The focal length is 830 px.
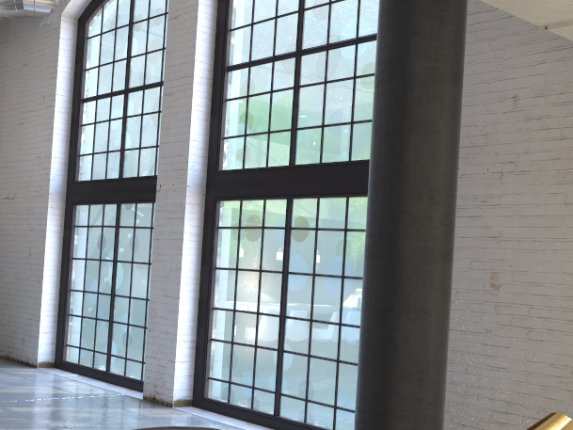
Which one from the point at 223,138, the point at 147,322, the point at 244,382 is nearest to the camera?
the point at 244,382

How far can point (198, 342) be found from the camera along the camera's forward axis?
878 cm

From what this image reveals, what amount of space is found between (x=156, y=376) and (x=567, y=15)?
5750 millimetres

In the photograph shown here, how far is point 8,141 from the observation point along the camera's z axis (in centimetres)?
1191

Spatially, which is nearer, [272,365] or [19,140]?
[272,365]

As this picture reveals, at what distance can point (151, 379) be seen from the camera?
29.2 feet

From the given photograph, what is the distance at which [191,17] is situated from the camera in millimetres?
8932

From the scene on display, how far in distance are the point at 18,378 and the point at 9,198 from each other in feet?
10.1

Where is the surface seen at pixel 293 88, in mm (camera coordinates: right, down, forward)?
(59, -1222, 8175)

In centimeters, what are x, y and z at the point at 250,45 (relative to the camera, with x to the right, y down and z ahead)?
(-37, -175, 867)

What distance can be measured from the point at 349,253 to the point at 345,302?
435 millimetres

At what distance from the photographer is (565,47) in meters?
5.84

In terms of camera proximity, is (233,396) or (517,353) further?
(233,396)

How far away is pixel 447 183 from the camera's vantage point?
16.4ft

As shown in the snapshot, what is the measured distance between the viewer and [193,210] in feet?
28.9

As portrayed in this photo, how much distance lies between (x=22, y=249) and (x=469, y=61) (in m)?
7.25

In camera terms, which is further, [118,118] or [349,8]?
[118,118]

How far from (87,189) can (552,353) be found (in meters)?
6.73

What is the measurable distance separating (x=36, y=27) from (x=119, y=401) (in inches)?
225

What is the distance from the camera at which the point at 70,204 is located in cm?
1099

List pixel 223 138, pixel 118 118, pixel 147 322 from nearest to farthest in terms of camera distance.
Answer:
pixel 223 138
pixel 147 322
pixel 118 118

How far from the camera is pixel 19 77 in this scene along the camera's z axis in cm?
1183

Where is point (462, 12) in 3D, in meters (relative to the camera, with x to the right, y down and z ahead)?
(1.04, -1.20, 5.10)
